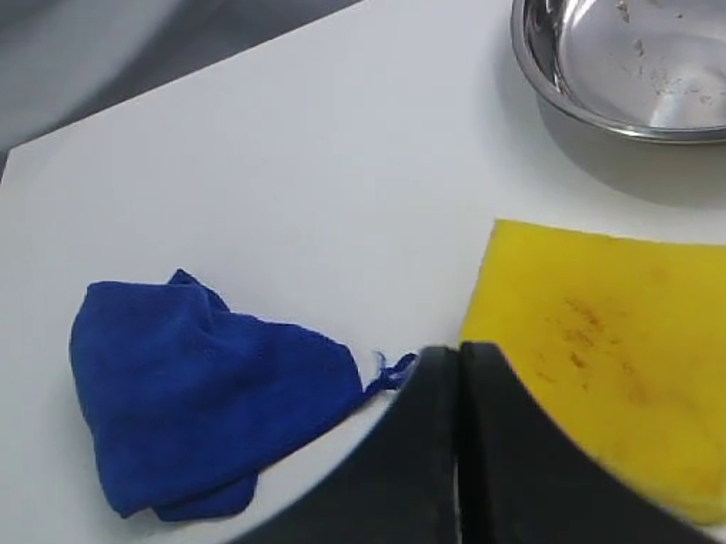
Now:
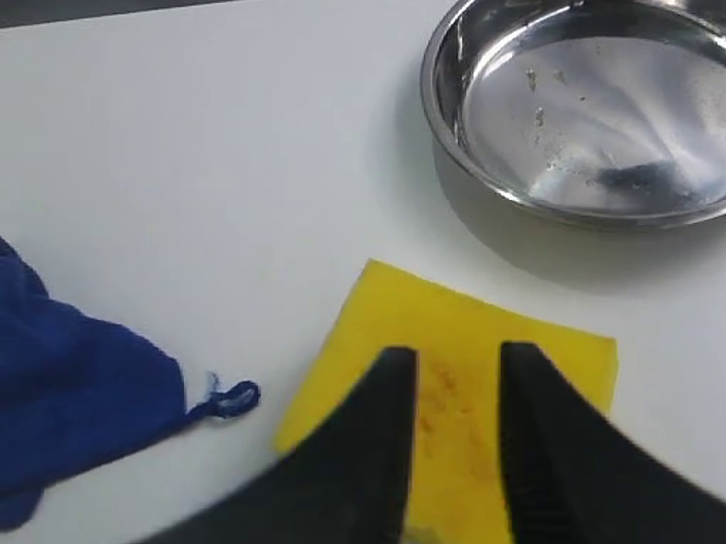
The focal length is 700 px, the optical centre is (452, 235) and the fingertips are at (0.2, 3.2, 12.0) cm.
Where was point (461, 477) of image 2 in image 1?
[620, 403]
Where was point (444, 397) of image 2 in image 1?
[590, 334]
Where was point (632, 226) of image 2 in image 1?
out of view
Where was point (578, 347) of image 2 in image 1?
[715, 262]
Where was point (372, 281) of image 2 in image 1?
[503, 239]
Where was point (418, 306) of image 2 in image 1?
[550, 253]
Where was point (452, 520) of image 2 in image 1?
[618, 443]
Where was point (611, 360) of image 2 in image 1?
out of view
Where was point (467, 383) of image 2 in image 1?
[612, 317]
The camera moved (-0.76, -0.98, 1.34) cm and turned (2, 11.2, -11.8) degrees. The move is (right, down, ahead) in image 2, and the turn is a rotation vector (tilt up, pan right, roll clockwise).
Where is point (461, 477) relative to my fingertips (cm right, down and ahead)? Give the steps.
Same point in image 1: (620, 403)
Lens distortion: small
Without the rotation = (620, 403) rotated by (-2, -11.2, 11.8) degrees = (442, 442)
Disparity in y = 442 - 477 = -35 px
Pixels from centre = 442 - 235 = 207 px
Depth = (focal length · move down - pixels from centre · move ahead) / disparity = (700 · (-0.98) - 207 · 1.34) / (-35) = (-686 - 277.38) / (-35) = -963.38 / (-35) = 27.5 cm
Right of the camera = (x - centre x) · depth / focal length = (461 - 452) · 27.5 / 700 = 0.4 cm
Down from the camera = (y - centre y) · depth / focal length = (477 - 235) · 27.5 / 700 = 9.5 cm
Offset = (right, down, depth) - fingertips = (0.4, 9.5, 27.5) - (0.2, 3.2, 12.0) = (0.2, 6.3, 15.5) cm
Between the fingers? no
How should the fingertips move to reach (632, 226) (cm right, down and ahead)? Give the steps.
Same point in image 1: out of view, so can't triangulate
Estimated depth ≈ 36.5 cm
Right of the camera = (x - centre x) · depth / focal length = (632 - 452) · 36.5 / 700 = 9.4 cm
Down from the camera = (y - centre y) · depth / focal length = (226 - 235) · 36.5 / 700 = -0.5 cm
Offset = (right, down, depth) - fingertips = (9.4, -0.5, 36.5) - (0.2, 3.2, 12.0) = (9.2, -3.7, 24.5) cm
Between the fingers? no
